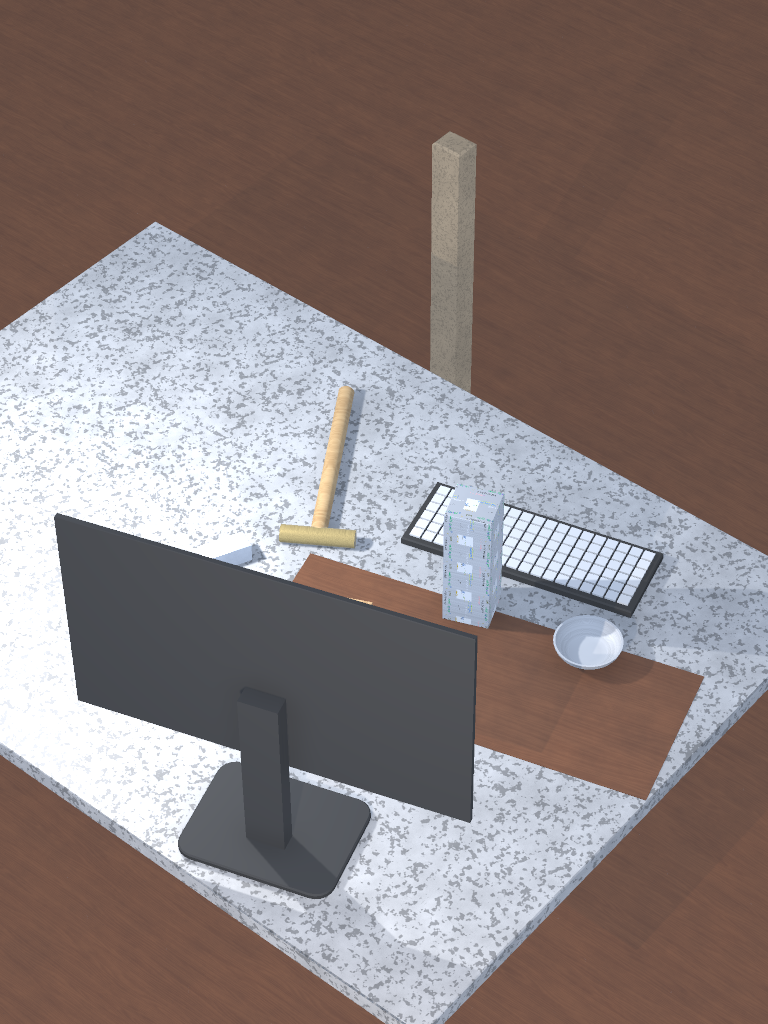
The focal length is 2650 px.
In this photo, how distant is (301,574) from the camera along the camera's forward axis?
3.811 metres

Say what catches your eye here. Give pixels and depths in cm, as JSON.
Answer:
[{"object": "hammer", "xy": [327, 487], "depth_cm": 390.3}, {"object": "bowl", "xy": [588, 642], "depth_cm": 370.9}]

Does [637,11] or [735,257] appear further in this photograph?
[637,11]

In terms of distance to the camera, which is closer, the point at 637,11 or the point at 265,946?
the point at 265,946

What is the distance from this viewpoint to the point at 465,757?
10.543 ft

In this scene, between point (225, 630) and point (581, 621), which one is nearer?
point (225, 630)

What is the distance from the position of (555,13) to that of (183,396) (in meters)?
2.594

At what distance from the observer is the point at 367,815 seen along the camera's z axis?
137.20 inches

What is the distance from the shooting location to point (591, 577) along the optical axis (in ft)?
12.406

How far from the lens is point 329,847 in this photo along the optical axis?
344.8 cm

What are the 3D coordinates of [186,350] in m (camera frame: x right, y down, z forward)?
(-0.311, -0.254, 4.161)

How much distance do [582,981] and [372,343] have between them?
3.656 feet

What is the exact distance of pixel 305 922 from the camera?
3.375 m

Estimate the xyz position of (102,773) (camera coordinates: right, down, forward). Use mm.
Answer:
(-378, 351, 3551)

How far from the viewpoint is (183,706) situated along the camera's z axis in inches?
132.51

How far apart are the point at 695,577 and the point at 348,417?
597mm

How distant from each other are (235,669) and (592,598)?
0.685 meters

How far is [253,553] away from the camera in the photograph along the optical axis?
12.608ft
